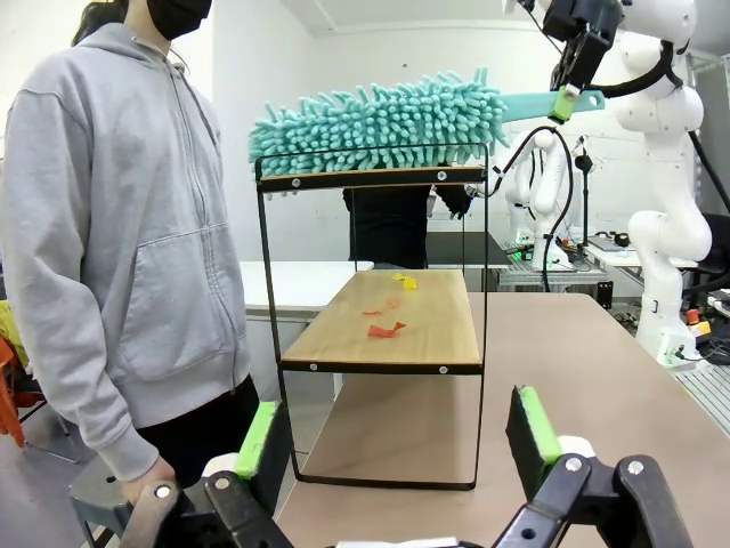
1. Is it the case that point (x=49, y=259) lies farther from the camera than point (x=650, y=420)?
No
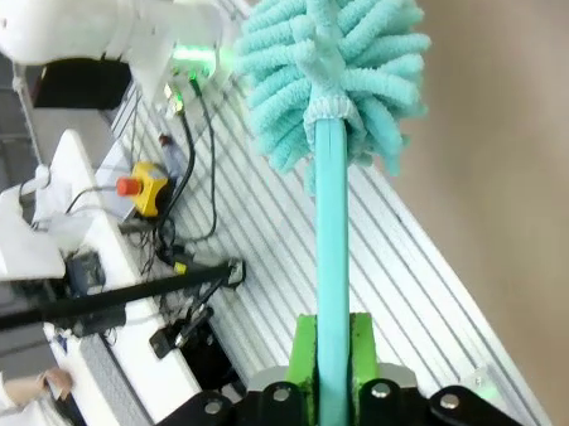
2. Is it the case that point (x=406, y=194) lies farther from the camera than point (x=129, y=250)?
No
